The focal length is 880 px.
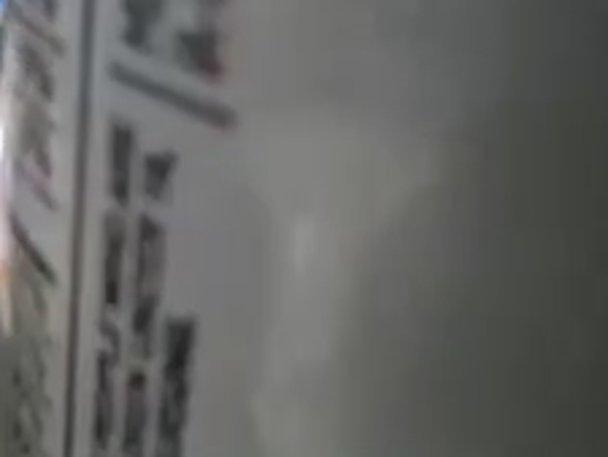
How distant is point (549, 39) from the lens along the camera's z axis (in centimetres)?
4.3

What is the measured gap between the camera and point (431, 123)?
44 mm

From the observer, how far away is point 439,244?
4.6 centimetres

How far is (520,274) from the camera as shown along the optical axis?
4.6 centimetres

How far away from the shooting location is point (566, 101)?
0.044 meters

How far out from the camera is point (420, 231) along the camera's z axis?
0.045 m

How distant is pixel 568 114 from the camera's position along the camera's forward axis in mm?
44

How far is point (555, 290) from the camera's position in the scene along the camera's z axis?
0.150 ft
